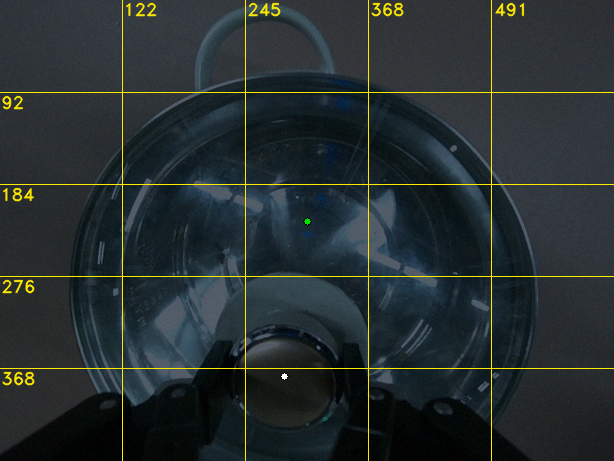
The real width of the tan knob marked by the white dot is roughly 3.7 centimetres.
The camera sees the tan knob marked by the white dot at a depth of 13.7 centimetres.
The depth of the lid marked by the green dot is 26.3 centimetres.
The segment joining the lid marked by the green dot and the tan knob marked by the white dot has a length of 14.1 centimetres.
